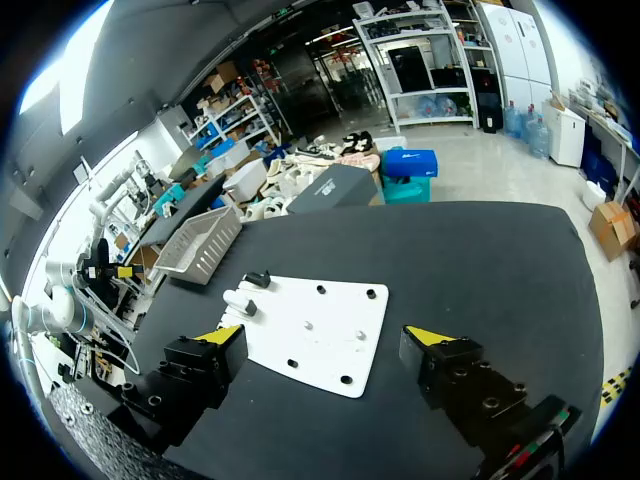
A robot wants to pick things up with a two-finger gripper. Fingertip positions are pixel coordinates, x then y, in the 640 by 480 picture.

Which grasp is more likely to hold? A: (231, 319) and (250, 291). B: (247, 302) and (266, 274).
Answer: A

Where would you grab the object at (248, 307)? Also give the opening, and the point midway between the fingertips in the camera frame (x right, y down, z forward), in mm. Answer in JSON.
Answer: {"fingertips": [[238, 317], [250, 295]], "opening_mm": 45, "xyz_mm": [-142, 98, 348]}

